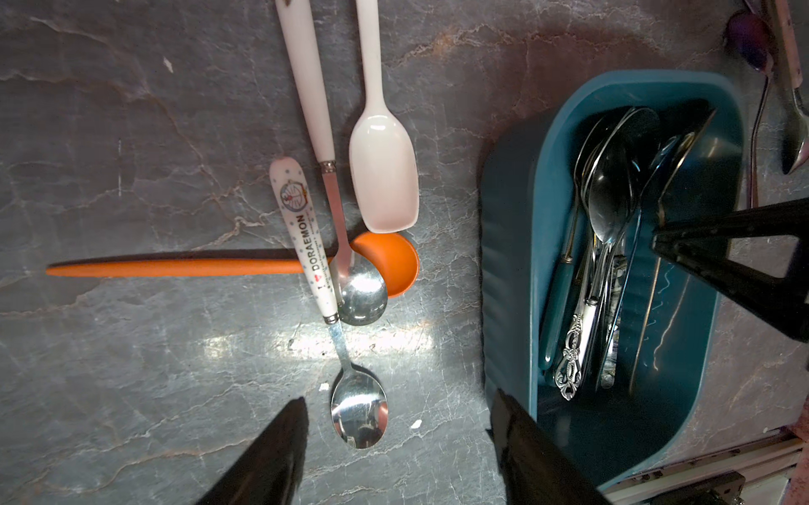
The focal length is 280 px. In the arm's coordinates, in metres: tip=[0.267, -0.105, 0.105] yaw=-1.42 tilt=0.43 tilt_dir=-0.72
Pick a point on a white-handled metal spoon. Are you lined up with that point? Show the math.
White-handled metal spoon: pixel (363, 293)
Where the gripper would land: (356, 313)
Offset right in the picture: about 0.005 m
Offset up in the picture: about 0.013 m
Picture right, in the arm's axes = (cos(yaw), sin(yaw)) = (cos(-1.42), sin(-1.42)) = (0.150, -0.989)
Picture up, in the arm's axes = (-sin(yaw), cos(yaw)) = (0.989, 0.150)
Move = offset right * picture right + offset up * picture up = 0.005 * (0.150, -0.989) + 0.013 * (0.989, 0.150) = (0.014, -0.003) m
Goal = tip + move = (0.267, -0.105) + (0.014, -0.003) = (0.281, -0.108) m
Distance to move = sqrt(0.014^2 + (-0.003)^2) = 0.014 m
Lined up (within 0.02 m)? 0.014 < 0.02, so yes
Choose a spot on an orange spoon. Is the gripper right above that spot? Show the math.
Orange spoon: pixel (175, 265)
Where the gripper would land: (356, 313)
Offset right in the picture: about -0.088 m
Offset up in the picture: about 0.035 m
Picture right, in the arm's axes = (cos(yaw), sin(yaw)) = (cos(-1.42), sin(-1.42)) = (0.150, -0.989)
Picture up, in the arm's axes = (-sin(yaw), cos(yaw)) = (0.989, 0.150)
Move = offset right * picture right + offset up * picture up = -0.088 * (0.150, -0.989) + 0.035 * (0.989, 0.150) = (0.021, 0.092) m
Goal = tip + move = (0.267, -0.105) + (0.021, 0.092) = (0.288, -0.013) m
Distance to move = sqrt(0.021^2 + 0.092^2) = 0.094 m
Lined up (within 0.02 m)? 0.094 >= 0.02, so no
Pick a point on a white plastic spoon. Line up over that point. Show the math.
White plastic spoon: pixel (382, 183)
Where the gripper would land: (356, 313)
Offset right in the picture: about 0.017 m
Offset up in the picture: about 0.072 m
Picture right, in the arm's axes = (cos(yaw), sin(yaw)) = (cos(-1.42), sin(-1.42)) = (0.150, -0.989)
Picture up, in the arm's axes = (-sin(yaw), cos(yaw)) = (0.989, 0.150)
Move = offset right * picture right + offset up * picture up = 0.017 * (0.150, -0.989) + 0.072 * (0.989, 0.150) = (0.074, -0.006) m
Goal = tip + move = (0.267, -0.105) + (0.074, -0.006) = (0.341, -0.111) m
Distance to move = sqrt(0.074^2 + (-0.006)^2) = 0.074 m
Lined up before the move (within 0.02 m)? 0.074 >= 0.02, so no
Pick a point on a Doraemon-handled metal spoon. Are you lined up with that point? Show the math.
Doraemon-handled metal spoon: pixel (358, 415)
Where the gripper would land: (356, 313)
Offset right in the picture: about -0.001 m
Offset up in the picture: about -0.065 m
Picture right, in the arm's axes = (cos(yaw), sin(yaw)) = (cos(-1.42), sin(-1.42)) = (0.150, -0.989)
Picture up, in the arm's axes = (-sin(yaw), cos(yaw)) = (0.989, 0.150)
Move = offset right * picture right + offset up * picture up = -0.001 * (0.150, -0.989) + (-0.065) * (0.989, 0.150) = (-0.064, -0.009) m
Goal = tip + move = (0.267, -0.105) + (-0.064, -0.009) = (0.203, -0.114) m
Distance to move = sqrt((-0.064)^2 + (-0.009)^2) = 0.065 m
Lined up (within 0.02 m)? 0.065 >= 0.02, so no
